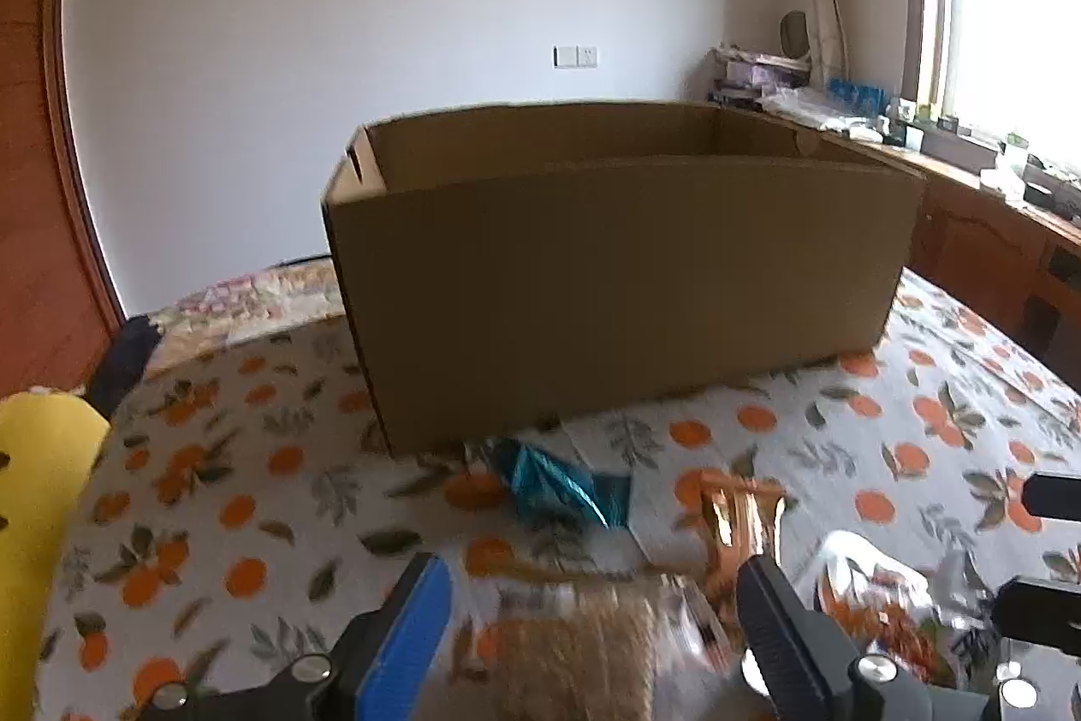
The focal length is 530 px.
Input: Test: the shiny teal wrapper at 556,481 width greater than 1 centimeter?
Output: yes
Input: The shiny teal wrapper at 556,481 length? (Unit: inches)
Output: It's about 2 inches long.
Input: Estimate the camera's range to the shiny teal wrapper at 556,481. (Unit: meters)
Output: Maybe 0.20 meters.
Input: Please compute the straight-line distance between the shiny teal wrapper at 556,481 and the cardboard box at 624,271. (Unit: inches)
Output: About 3 inches, straight-line.
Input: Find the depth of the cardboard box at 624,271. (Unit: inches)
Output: Around 8 inches.
